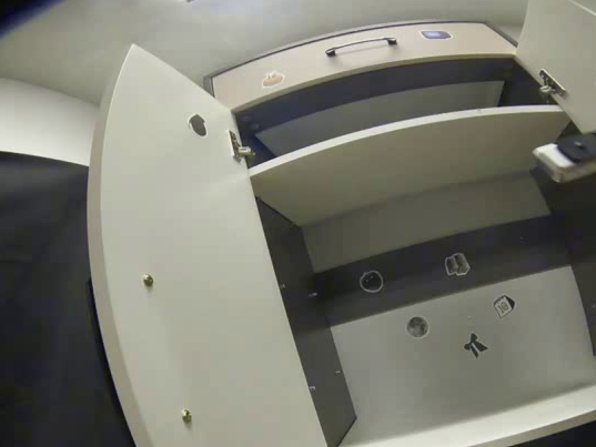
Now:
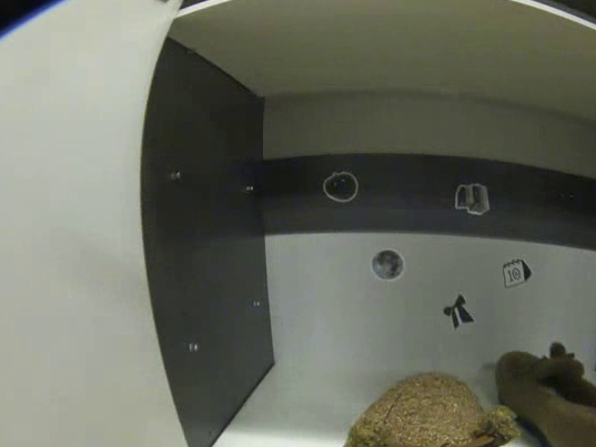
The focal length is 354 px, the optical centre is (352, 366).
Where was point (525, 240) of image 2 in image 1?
[503, 280]
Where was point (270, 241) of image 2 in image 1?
[334, 330]
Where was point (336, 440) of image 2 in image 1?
[414, 434]
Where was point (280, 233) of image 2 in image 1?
[339, 323]
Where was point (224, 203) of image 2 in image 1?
[302, 297]
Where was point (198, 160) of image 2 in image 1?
[283, 268]
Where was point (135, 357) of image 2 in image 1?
[282, 367]
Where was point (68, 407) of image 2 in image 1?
[256, 374]
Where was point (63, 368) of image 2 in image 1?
[253, 354]
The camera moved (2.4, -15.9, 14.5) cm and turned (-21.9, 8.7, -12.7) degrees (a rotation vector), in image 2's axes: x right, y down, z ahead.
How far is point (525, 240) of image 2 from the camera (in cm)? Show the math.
In image 1: (503, 280)
Lens distortion: too large to triangulate
Depth by eye ≈ 40.9 cm
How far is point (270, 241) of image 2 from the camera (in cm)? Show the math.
In image 1: (334, 330)
Lens distortion: too large to triangulate
Depth by eye ≈ 45.9 cm
